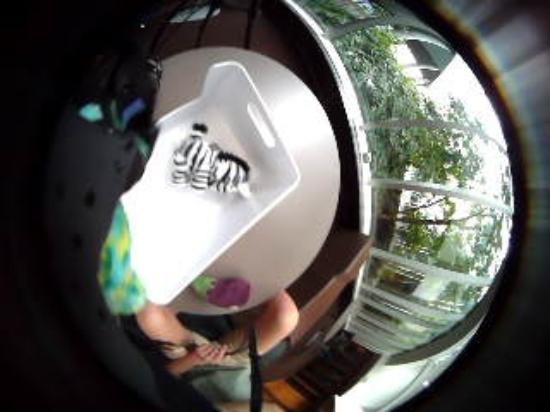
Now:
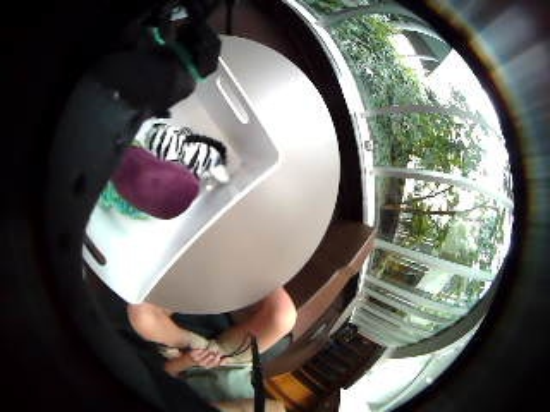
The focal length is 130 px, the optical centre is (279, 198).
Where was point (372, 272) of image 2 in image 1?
[367, 280]
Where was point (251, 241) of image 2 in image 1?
[262, 247]
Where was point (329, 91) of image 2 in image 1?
[331, 105]
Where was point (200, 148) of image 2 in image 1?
[231, 166]
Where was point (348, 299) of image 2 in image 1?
[343, 307]
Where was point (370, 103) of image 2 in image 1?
[370, 116]
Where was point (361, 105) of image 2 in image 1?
[361, 118]
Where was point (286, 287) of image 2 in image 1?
[288, 290]
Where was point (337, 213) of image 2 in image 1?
[335, 222]
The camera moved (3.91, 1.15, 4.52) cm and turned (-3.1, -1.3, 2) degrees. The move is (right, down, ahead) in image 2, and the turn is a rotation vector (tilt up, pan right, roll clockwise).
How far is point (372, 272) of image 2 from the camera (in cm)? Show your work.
Same point in image 1: (367, 280)
Lens distortion: too large to triangulate
Depth ≈ 218.3 cm
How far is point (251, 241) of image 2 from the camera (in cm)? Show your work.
Same point in image 1: (262, 247)
Lens distortion: small
Without the rotation = (262, 247) rotated by (3.1, 1.3, -2) degrees = (267, 240)
Shift in x = 267 - 251 = 16 px
Pixels from centre = 267 - 279 = -12 px
Depth = (focal length * move right - pixels from centre * move ahead) / shift = (130 * 3.91 - (-12) * 4.52) / 16 = (508.3 - (-54.24)) / 16 = 562.54 / 16 = 35.2 cm
